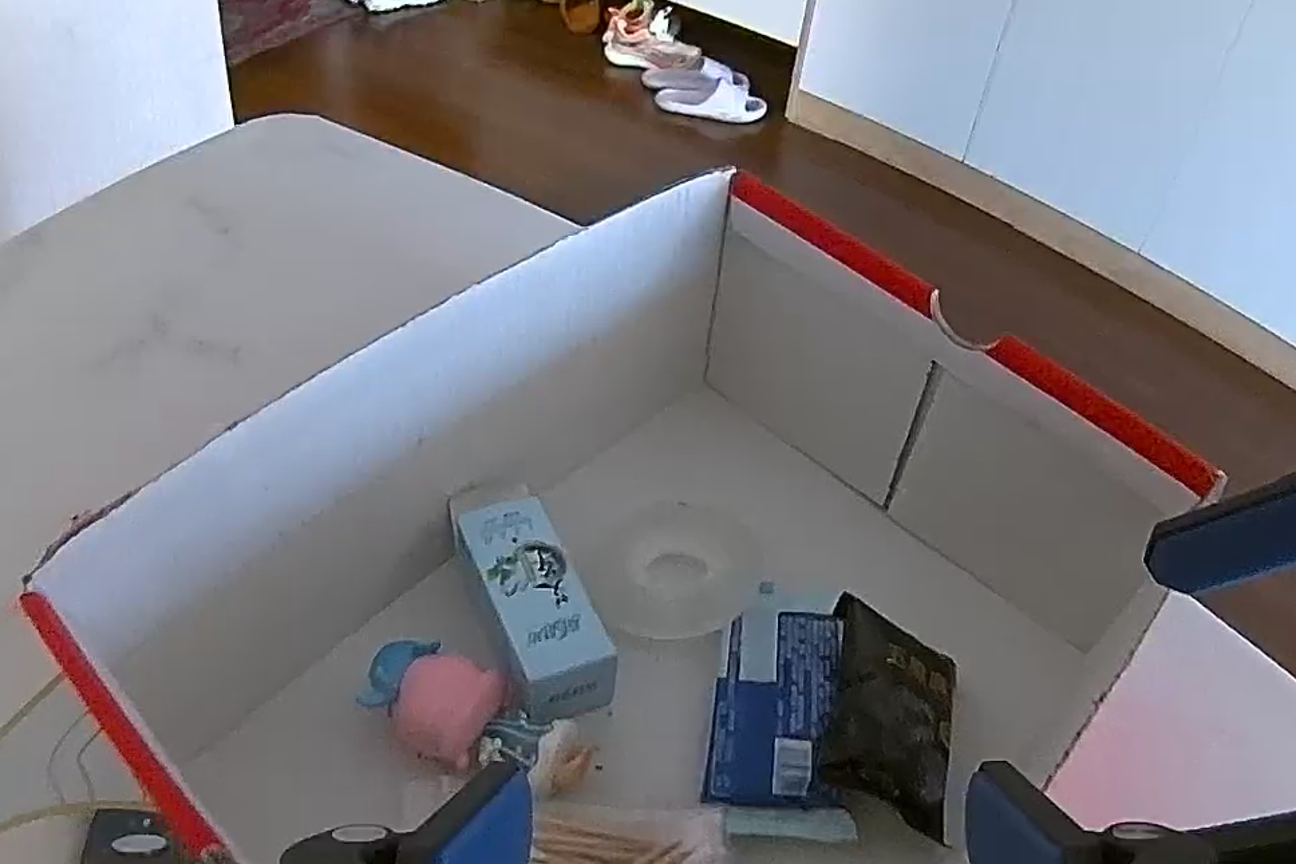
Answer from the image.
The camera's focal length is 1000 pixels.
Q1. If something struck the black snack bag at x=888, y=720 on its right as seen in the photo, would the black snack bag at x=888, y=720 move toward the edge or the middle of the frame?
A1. the middle

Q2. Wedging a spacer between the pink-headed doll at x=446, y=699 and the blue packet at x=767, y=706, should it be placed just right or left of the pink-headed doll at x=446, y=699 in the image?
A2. right

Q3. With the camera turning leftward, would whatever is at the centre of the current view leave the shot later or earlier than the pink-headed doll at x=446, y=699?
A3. earlier

